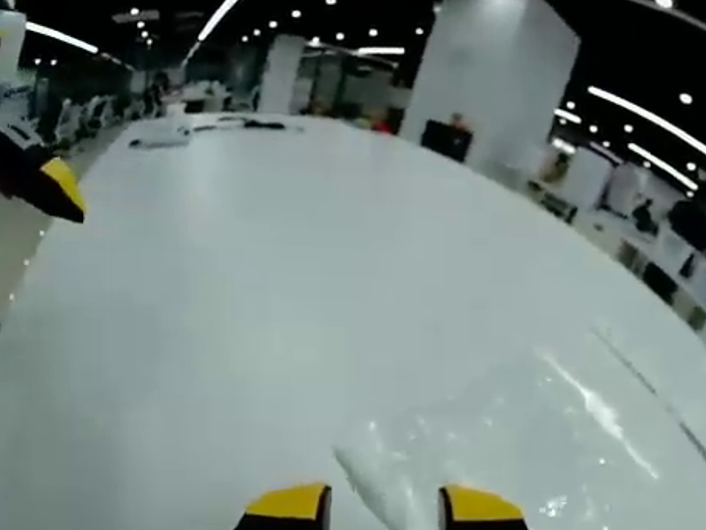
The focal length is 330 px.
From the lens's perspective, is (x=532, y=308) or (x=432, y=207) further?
(x=432, y=207)

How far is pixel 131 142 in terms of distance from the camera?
629 mm

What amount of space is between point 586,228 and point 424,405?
6.947 ft

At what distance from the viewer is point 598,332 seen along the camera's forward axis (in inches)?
12.55

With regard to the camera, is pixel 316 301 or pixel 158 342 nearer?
pixel 158 342

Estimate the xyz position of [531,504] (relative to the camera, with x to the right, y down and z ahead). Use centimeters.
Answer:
(9.8, 12.9, 12.4)

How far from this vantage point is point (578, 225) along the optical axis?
5.685 ft

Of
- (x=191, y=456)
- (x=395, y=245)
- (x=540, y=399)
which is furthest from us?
(x=395, y=245)

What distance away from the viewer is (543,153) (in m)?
1.98

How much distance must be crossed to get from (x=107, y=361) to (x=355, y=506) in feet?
0.55

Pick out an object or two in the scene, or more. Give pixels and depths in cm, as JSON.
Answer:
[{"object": "white bench", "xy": [225, 321], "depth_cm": 20.7}]

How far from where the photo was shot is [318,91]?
4601mm

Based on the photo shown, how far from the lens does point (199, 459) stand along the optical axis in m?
0.12

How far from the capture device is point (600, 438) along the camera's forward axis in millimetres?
172

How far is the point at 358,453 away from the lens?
14.3cm

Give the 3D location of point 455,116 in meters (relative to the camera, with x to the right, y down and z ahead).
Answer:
(0.741, -1.171, 2.236)

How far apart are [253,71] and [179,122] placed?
489.8cm

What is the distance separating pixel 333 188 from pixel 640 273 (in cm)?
296.5
